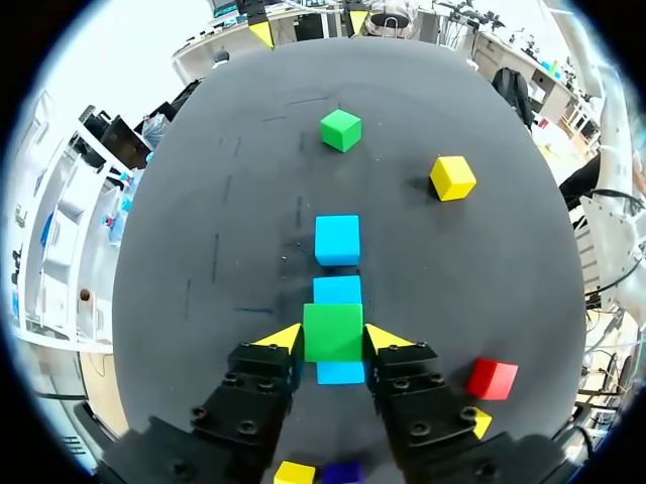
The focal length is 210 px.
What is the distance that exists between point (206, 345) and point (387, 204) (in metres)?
0.21

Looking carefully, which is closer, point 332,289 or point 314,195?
point 332,289

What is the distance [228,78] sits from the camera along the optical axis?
0.32 meters

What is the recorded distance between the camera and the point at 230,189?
0.671 ft

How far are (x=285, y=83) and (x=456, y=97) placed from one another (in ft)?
0.93

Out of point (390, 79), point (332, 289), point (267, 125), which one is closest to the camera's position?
point (332, 289)

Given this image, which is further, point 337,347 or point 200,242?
point 200,242

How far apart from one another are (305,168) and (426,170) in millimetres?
123

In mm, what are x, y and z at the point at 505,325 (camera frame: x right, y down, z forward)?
(158, 72, 137)

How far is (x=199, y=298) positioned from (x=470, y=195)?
28.7cm

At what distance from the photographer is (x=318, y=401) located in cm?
13.5

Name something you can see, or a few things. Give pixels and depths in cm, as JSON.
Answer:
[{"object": "small green cube", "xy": [333, 331], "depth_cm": 9.5}]

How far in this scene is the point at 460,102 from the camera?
0.23m

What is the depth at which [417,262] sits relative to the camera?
0.539 ft

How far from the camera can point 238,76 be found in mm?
314

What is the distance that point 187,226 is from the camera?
19.6 centimetres

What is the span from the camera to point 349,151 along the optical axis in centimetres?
20.6

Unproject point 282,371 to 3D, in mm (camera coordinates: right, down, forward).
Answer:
(-19, 48, 69)
